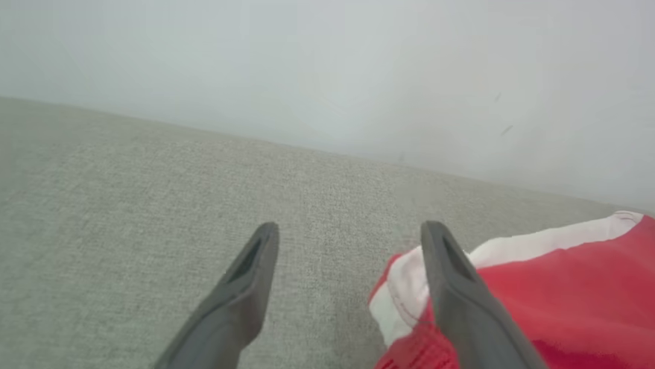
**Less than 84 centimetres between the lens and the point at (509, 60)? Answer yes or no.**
Yes

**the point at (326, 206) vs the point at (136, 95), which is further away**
The point at (136, 95)

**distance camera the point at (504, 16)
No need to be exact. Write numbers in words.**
Thirty-eight centimetres

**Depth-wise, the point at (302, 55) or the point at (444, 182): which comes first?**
The point at (444, 182)

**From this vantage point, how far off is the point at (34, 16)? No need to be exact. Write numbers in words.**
Thirty-eight centimetres

